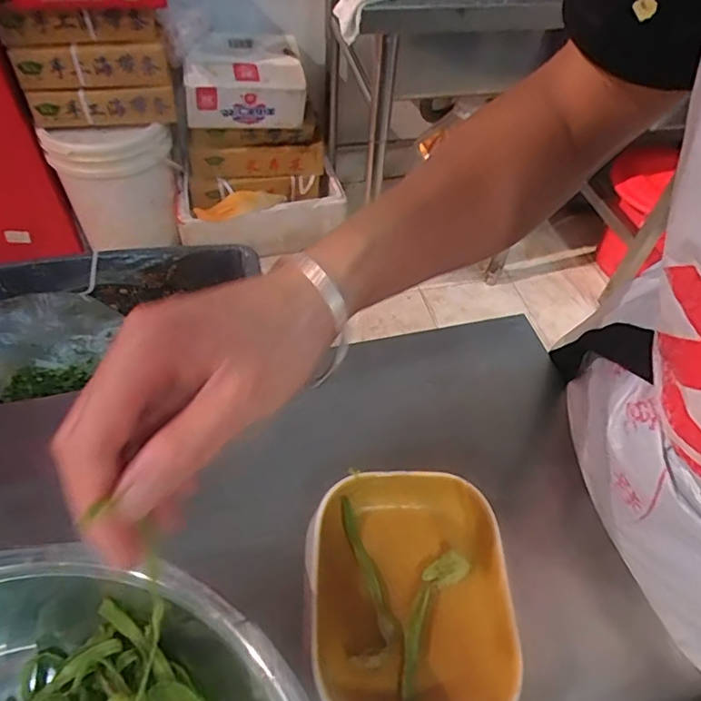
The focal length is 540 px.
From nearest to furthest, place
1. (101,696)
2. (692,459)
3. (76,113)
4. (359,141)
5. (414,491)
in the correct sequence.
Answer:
(692,459) < (101,696) < (414,491) < (76,113) < (359,141)

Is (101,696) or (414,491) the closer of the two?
(101,696)

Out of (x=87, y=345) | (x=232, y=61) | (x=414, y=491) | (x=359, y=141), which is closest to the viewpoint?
(x=414, y=491)

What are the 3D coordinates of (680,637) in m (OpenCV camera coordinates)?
(0.190, 0.165, 0.313)

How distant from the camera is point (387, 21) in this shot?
40.22 inches

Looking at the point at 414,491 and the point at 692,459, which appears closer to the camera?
the point at 692,459

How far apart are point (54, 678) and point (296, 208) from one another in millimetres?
1350

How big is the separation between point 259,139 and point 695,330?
1.409m

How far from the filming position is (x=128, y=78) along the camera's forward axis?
117.4 cm

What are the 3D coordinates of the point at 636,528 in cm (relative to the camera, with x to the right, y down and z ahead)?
(16.5, 10.2, 31.2)

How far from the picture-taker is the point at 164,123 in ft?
4.368

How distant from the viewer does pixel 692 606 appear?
295mm

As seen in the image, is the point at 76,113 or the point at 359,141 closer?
the point at 76,113

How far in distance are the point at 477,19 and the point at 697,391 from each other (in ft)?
3.618

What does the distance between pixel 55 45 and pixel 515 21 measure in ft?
3.173

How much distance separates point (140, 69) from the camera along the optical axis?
1.201 m

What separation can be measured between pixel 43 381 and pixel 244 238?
2.843ft

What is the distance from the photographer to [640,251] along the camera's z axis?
1409 millimetres

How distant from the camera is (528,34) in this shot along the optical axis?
4.227 feet

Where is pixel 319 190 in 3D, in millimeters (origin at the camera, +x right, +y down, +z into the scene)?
(-92, -470, 1592)

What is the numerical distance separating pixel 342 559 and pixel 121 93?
1.197m

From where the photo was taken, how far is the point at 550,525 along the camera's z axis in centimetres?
41.2

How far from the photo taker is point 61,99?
1165 mm
